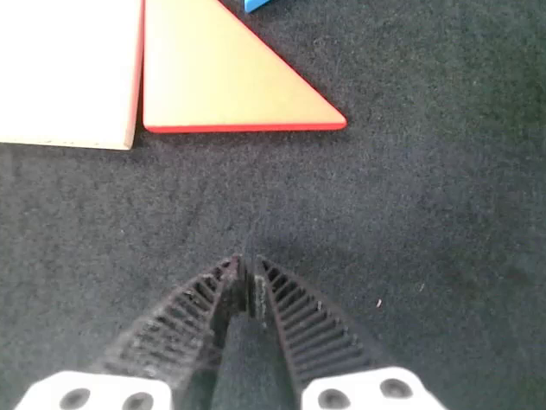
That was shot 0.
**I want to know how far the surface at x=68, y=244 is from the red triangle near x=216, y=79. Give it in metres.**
around 0.084 m

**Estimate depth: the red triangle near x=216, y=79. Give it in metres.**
around 0.146 m

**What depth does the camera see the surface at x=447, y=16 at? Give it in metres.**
around 0.155 m

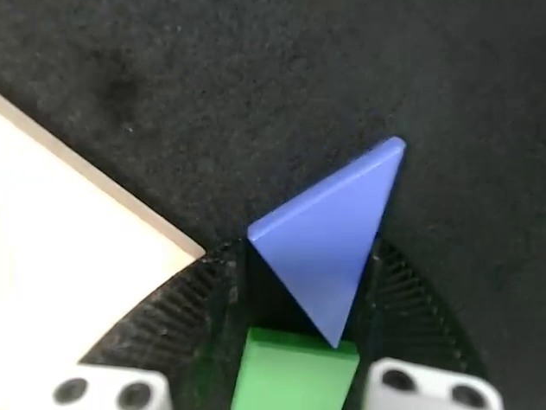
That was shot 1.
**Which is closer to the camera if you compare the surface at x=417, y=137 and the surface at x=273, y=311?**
the surface at x=417, y=137

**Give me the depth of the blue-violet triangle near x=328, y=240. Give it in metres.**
around 0.115 m

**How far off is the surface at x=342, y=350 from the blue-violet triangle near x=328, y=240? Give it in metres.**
around 0.041 m

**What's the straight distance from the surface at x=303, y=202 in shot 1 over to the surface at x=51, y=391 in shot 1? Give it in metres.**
around 0.072 m

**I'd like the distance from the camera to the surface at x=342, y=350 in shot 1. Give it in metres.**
around 0.130 m

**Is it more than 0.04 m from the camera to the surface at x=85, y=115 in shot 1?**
yes

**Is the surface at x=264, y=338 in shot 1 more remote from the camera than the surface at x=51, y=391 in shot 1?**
yes

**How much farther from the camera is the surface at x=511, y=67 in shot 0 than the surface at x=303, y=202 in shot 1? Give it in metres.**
0.043 m

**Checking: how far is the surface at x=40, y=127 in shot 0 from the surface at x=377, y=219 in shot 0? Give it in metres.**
around 0.131 m

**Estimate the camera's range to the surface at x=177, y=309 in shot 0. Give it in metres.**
around 0.099 m

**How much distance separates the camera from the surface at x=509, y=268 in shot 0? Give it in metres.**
around 0.152 m

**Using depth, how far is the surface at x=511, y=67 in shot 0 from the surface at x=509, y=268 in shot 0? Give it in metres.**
around 0.078 m

